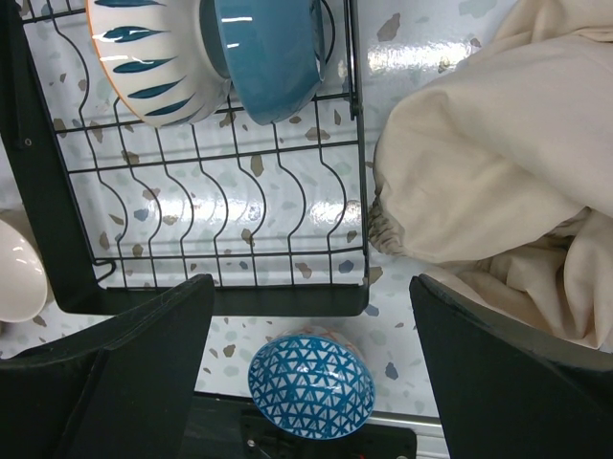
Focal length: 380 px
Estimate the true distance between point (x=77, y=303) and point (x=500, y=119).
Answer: 39 centimeters.
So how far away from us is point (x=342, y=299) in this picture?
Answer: 32 centimeters.
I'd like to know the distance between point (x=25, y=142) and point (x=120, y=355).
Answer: 33 centimeters.
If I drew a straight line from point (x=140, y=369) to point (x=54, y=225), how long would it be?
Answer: 33 centimeters.
